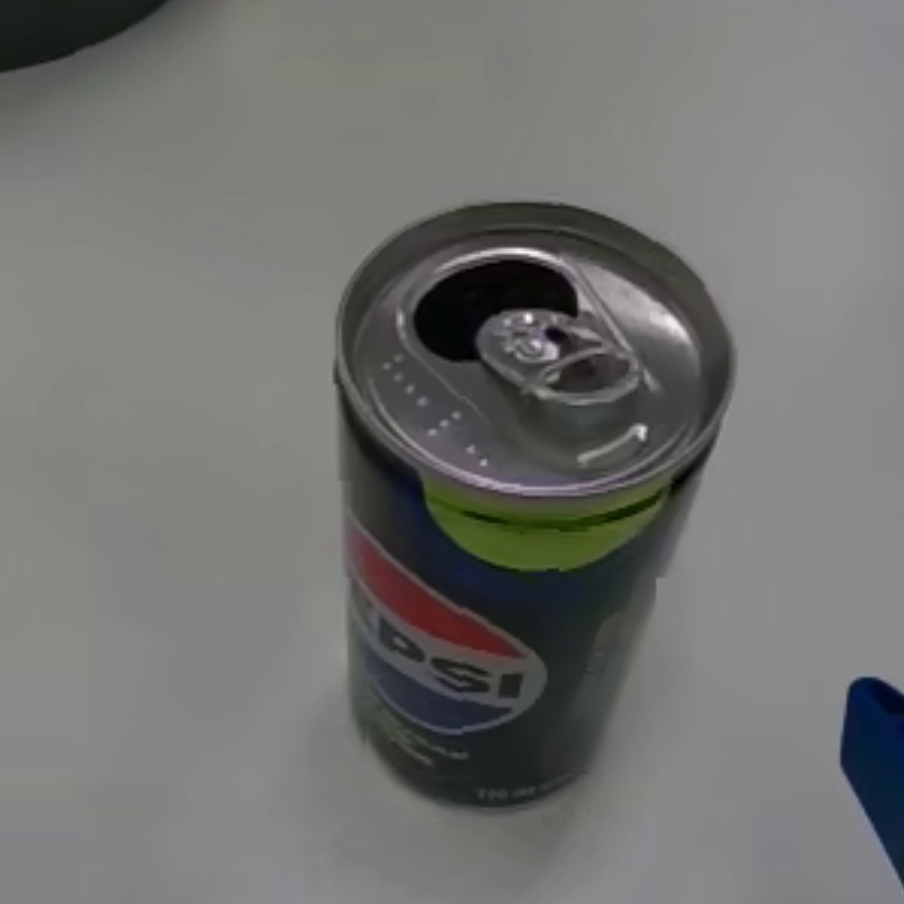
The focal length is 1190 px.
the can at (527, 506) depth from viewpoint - 5.8 inches.
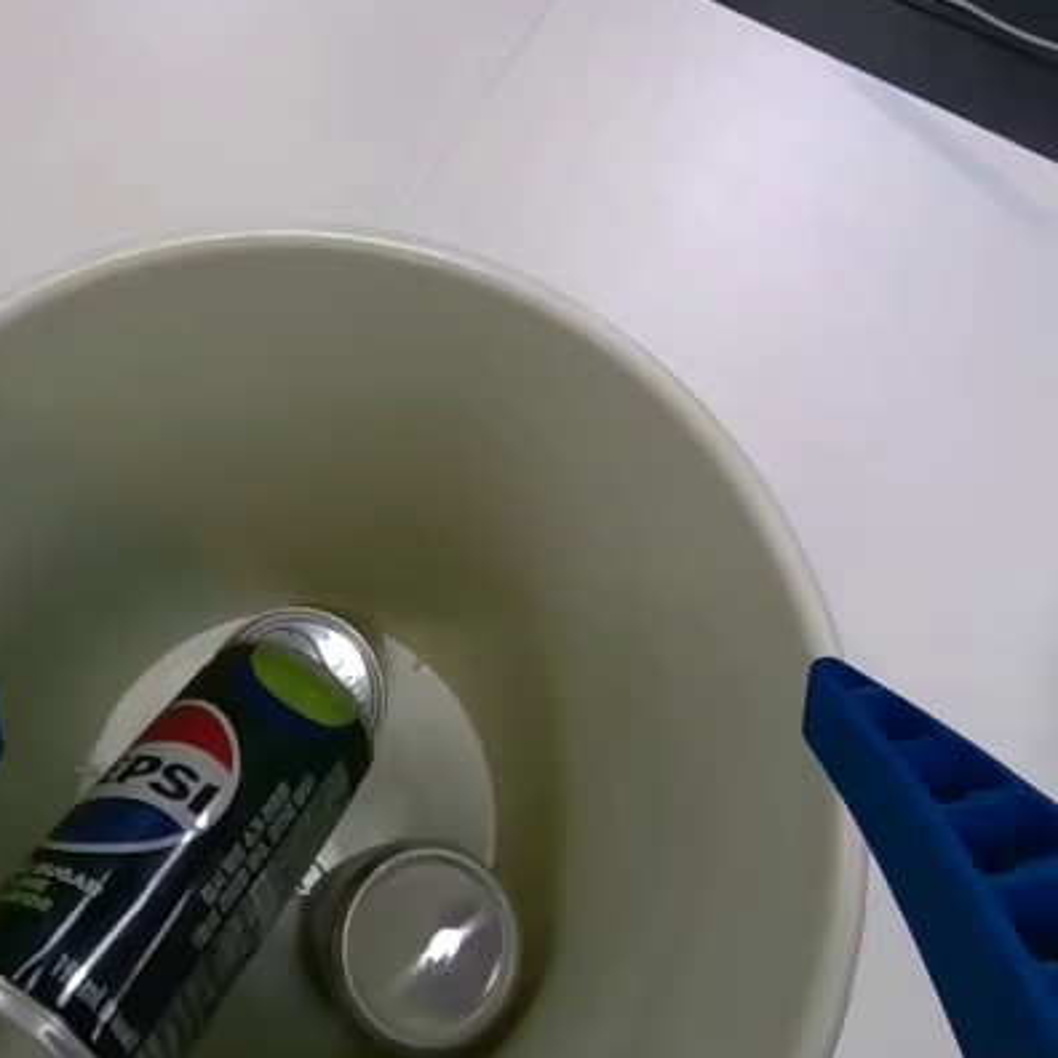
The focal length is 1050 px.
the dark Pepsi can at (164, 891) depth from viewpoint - 9.1 inches.
